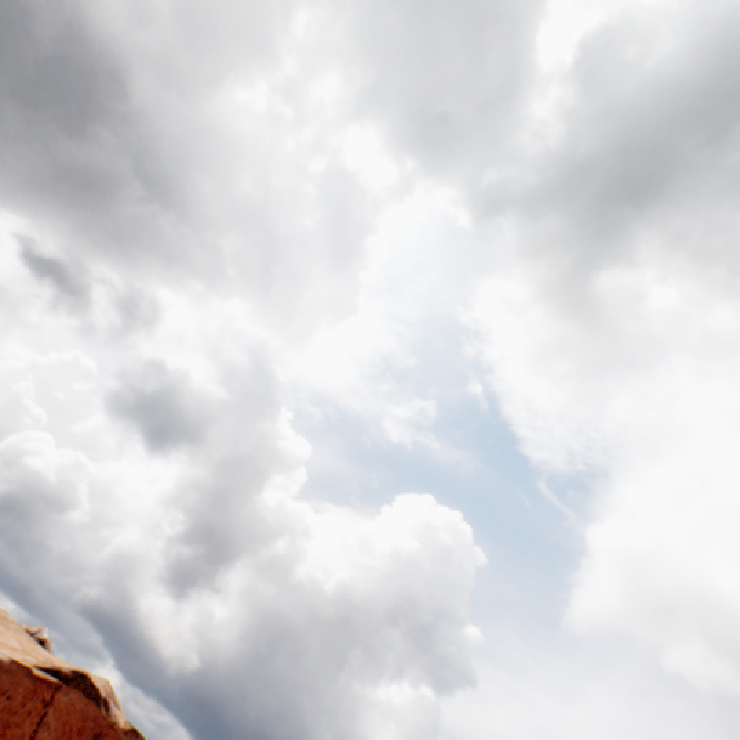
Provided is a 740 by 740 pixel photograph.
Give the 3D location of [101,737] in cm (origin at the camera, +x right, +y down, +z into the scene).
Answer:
(-811, 1090, 1313)

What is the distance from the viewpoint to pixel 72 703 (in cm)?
1218

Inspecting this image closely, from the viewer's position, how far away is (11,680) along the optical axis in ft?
34.8

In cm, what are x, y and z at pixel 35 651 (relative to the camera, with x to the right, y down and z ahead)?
(-1064, 879, 1365)

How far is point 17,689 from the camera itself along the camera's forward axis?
35.1 feet

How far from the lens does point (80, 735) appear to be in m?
12.5

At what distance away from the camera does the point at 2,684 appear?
10369 millimetres

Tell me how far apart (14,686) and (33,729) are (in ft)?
5.07

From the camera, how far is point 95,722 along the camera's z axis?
1294 centimetres

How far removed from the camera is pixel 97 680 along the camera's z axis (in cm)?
1402

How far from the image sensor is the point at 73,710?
481 inches

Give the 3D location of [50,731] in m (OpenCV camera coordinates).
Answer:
(-8.55, 9.50, 11.58)

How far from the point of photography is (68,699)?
12052 mm
